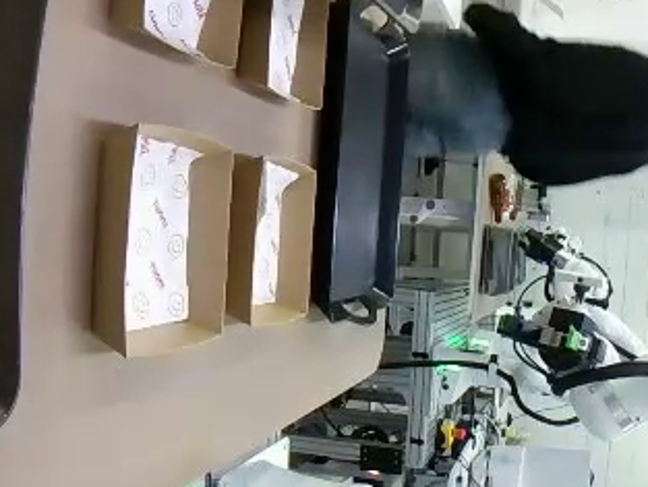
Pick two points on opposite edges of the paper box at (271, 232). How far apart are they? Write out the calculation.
Real span ≈ 15.4 cm
Edge pixels: (266, 325), (276, 157)
Apparent span = √((276 - 266)² + (325 - 157)²) = 168 px
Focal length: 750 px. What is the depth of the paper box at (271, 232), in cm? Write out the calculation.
Distance from the camera = focal length × real span / apparent span = 750 × 15.4 / 168 = 68.8 cm
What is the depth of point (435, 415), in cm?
257.6
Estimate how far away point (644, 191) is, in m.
4.75
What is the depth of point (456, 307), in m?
2.73
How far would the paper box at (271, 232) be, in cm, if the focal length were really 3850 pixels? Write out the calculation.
Distance from the camera = focal length × real span / apparent span = 3850 × 15.4 / 168 = 352.9 cm
